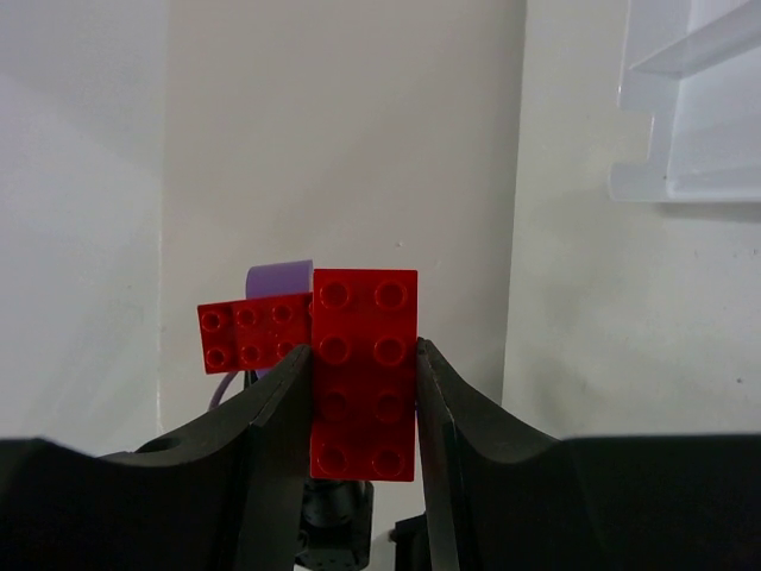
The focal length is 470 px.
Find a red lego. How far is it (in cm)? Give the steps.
Pixel: (365, 308)
Edge pixels: (362, 478), (365, 270)
Apparent size = √((365 - 362)² + (478 - 270)²) = 208 px
True size ≈ 6.1 cm
Distance from the camera = focal length × true size / apparent size = 470 × 6.1 / 208 = 13.8 cm
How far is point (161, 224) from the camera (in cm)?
74.8
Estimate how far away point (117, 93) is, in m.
0.75
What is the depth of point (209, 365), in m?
0.21
